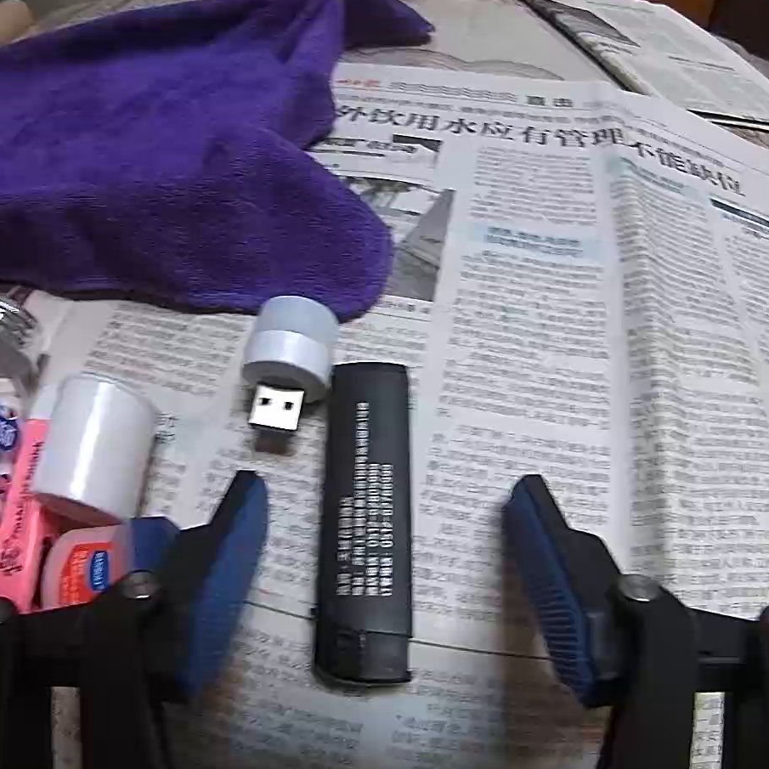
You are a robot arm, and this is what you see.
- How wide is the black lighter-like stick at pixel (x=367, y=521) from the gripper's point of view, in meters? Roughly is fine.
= 0.02
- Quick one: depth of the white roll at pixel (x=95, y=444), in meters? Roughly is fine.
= 0.11
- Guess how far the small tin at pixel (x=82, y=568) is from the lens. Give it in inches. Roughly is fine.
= 4
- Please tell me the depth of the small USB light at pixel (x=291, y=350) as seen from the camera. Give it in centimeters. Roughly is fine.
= 13
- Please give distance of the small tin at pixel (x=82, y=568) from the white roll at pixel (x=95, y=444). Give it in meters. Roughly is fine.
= 0.03
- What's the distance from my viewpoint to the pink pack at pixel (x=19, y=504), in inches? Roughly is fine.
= 4
